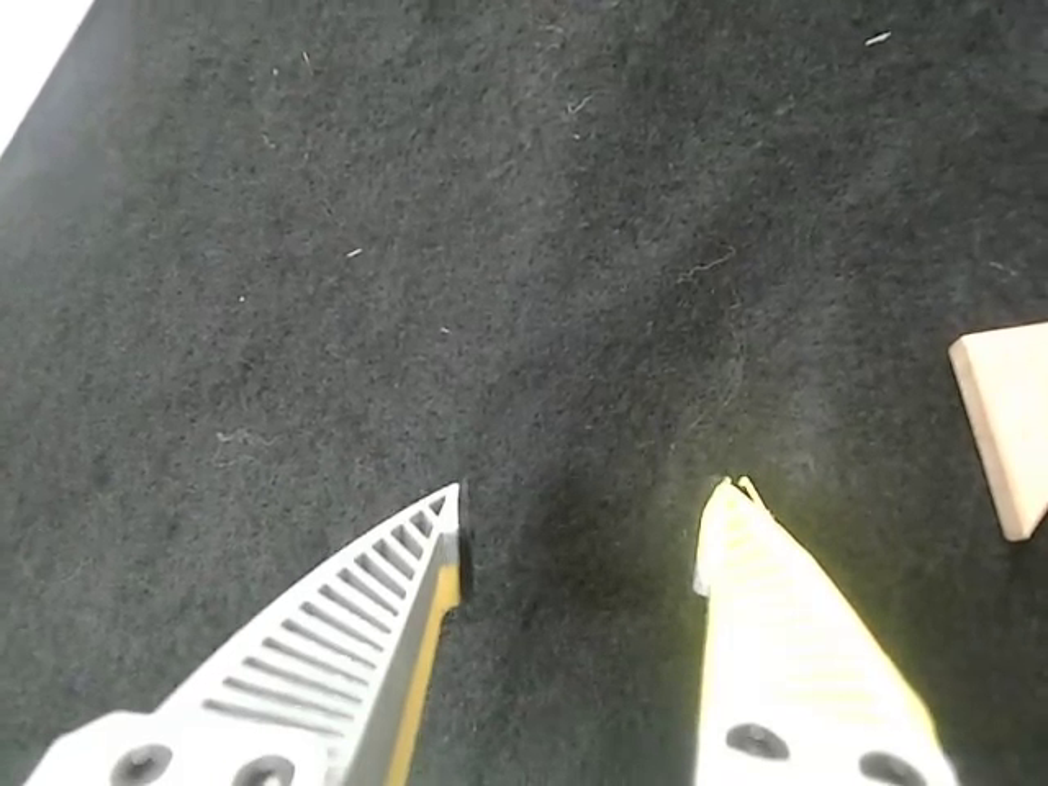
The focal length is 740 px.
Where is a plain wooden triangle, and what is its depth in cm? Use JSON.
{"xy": [1004, 426], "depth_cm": 12.1}
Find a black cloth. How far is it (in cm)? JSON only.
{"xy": [492, 197], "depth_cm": 15.2}
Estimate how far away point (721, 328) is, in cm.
14.0
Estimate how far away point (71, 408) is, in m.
0.159
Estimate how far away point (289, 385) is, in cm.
15.2
